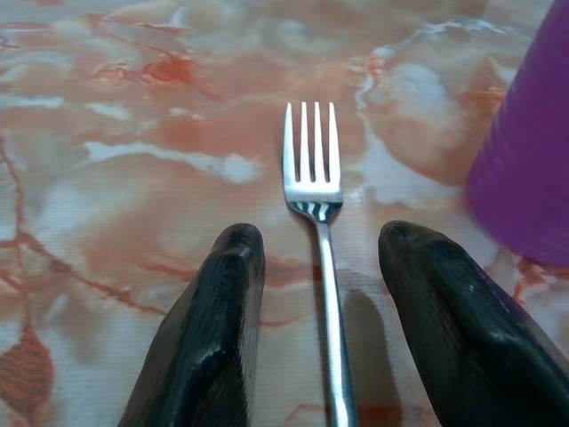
(1) What's the camera's distance to the spot at (9, 325)? I need it in mm. Use a full sentence.
Solution: From where the picture was taken, the spot at (9, 325) is about 106 millimetres away.
(2) Of the two, the spot at (79, 226) and the spot at (161, 95), which one is farther back? Use a full sentence.
Solution: Ranking the spot at (79, 226) and the spot at (161, 95) by depth, the farther comes out as the spot at (161, 95).
(3) The spot at (531, 81) and the spot at (361, 178): how much farther off is the second one? I need it in mm. Use a full sentence.
Solution: With the spot at (531, 81) set to zero depth, the spot at (361, 178) sits at 44 millimetres.
(4) Say the depth of the spot at (125, 256). I need it in mm. Use a full sentence.
Solution: The distance from the camera to the spot at (125, 256) is 122 millimetres.
